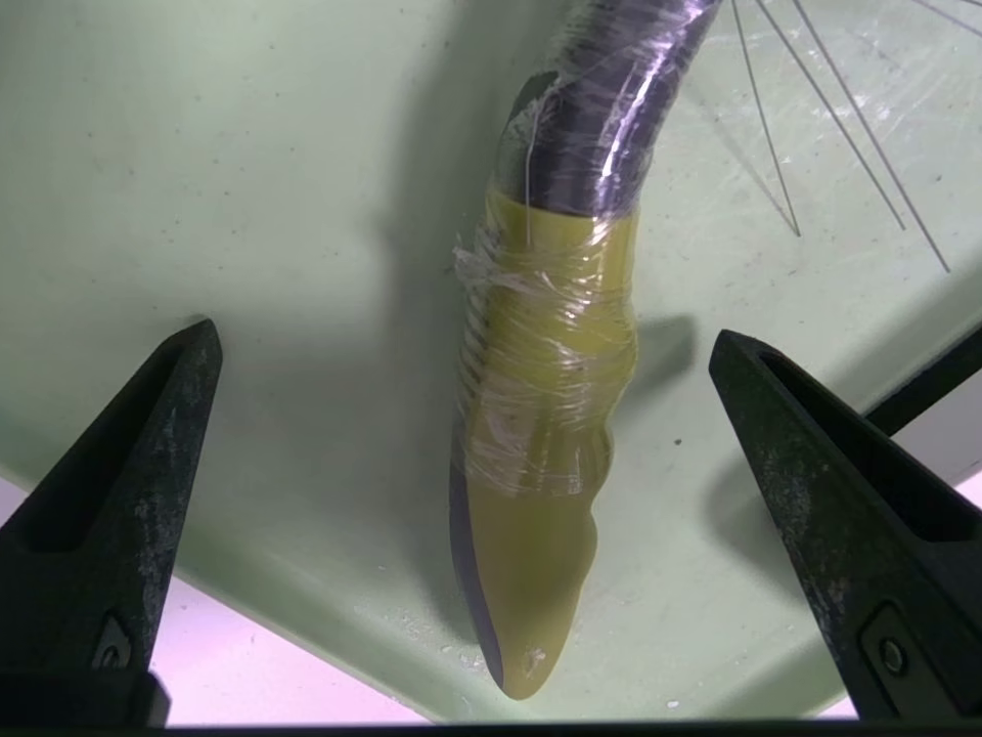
grip width for the green handle	26 mm.
